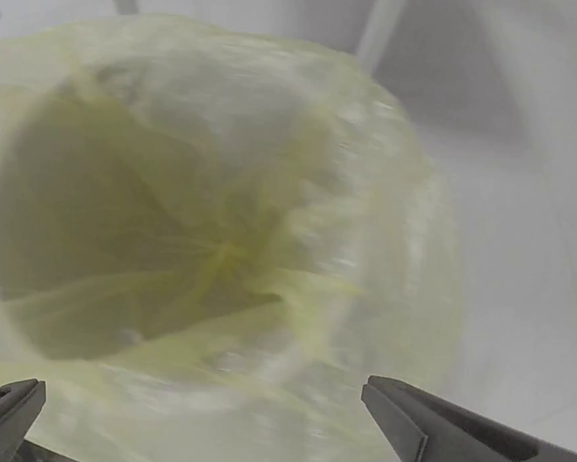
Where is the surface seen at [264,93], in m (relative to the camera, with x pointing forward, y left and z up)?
(0.196, 0.012, 0.080)

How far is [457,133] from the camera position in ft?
1.709

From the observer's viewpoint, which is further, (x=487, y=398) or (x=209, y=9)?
(x=209, y=9)

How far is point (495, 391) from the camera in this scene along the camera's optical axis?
1.331 ft

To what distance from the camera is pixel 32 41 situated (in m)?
0.169

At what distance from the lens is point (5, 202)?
0.159 metres

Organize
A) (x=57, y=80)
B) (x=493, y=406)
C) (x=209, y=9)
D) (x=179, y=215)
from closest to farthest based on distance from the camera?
(x=57, y=80)
(x=179, y=215)
(x=493, y=406)
(x=209, y=9)

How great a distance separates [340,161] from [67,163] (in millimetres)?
175

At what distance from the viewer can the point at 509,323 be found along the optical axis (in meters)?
0.437

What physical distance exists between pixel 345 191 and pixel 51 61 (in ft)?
0.665

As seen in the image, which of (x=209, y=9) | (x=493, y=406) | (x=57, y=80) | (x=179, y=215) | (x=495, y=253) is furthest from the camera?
(x=209, y=9)

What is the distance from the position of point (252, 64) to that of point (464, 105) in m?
0.485

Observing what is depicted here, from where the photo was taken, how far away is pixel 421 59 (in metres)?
0.565

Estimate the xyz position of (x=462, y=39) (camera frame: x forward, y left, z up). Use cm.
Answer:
(60.6, -35.5, 35.8)

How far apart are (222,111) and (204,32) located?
0.052 m

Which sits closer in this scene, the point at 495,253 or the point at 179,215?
the point at 179,215

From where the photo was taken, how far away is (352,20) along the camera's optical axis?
575 millimetres

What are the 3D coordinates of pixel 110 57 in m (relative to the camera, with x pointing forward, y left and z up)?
(0.186, 0.110, 0.113)

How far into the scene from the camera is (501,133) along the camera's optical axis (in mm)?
537

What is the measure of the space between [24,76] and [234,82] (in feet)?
0.455

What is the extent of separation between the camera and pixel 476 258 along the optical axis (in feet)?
1.499

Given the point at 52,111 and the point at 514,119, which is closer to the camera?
the point at 52,111
